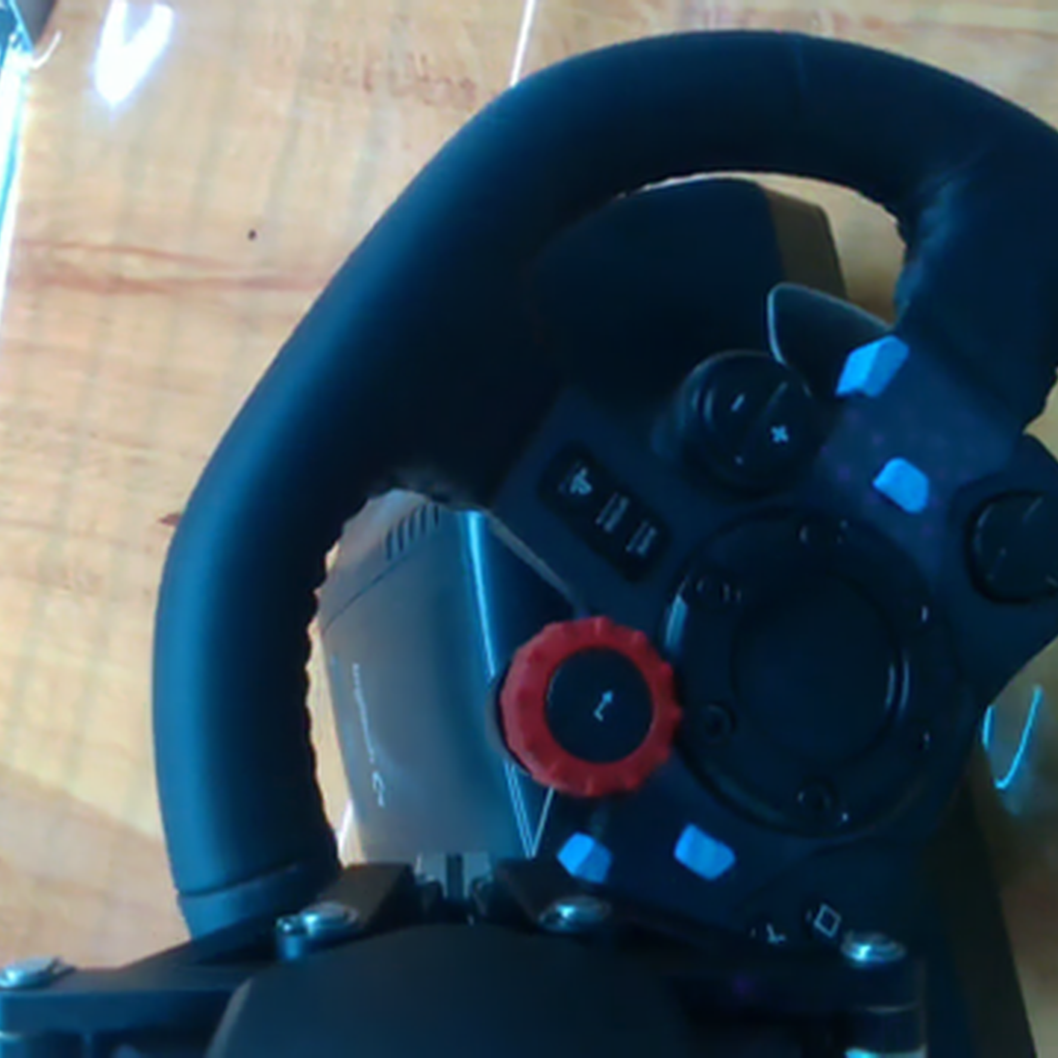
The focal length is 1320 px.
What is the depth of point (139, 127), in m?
0.581
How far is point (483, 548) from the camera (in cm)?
32.9
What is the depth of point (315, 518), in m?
0.243
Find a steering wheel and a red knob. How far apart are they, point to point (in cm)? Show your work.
Steering wheel: pixel (412, 395), depth ≈ 25.0 cm
Red knob: pixel (589, 689), depth ≈ 26.0 cm
Gap across the image ≈ 6.6 cm
Depth gap = 26.0 − 25.0 = 1.0 cm
Straight-line distance = √(gap across the image² + depth gap²) = √(6.6² + 1.0²) = 6.7 cm
